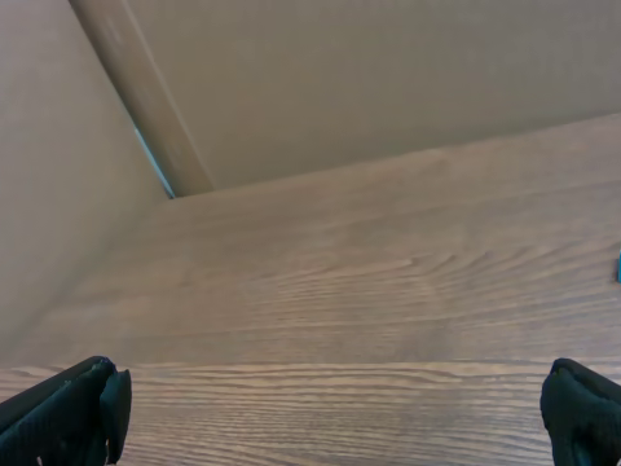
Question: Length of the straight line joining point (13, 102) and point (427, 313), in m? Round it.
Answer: 0.60m.

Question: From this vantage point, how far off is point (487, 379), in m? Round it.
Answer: 0.26m.

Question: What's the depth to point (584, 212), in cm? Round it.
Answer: 37cm.

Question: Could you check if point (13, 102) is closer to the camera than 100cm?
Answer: Yes.

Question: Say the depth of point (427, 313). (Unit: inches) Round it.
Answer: 13in.

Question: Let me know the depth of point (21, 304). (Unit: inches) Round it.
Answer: 22in.

